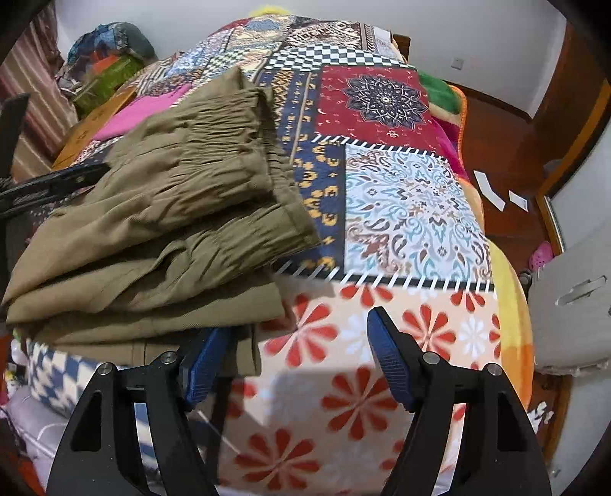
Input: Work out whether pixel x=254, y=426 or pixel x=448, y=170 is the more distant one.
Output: pixel x=448, y=170
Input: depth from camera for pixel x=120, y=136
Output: approximately 339 millimeters
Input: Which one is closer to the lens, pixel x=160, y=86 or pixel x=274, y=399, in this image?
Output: pixel x=274, y=399
